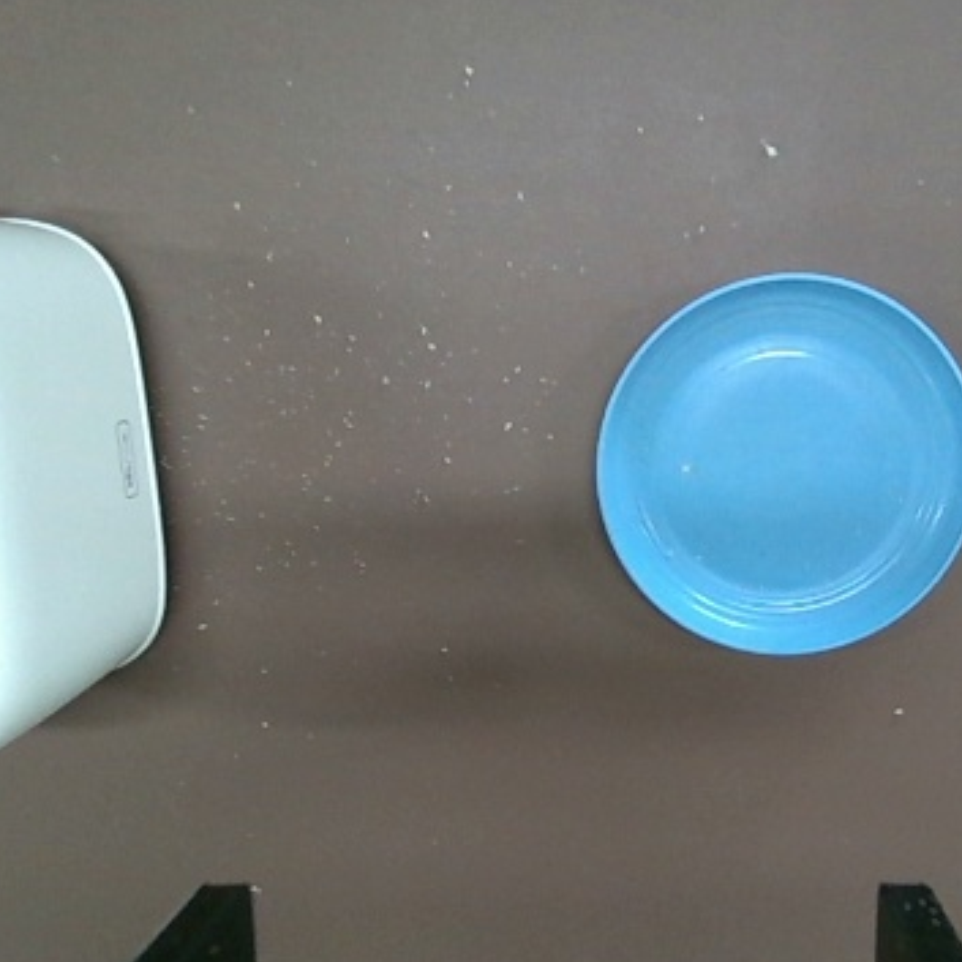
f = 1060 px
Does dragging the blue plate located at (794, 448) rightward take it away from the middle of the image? yes
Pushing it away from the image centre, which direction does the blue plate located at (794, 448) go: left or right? right
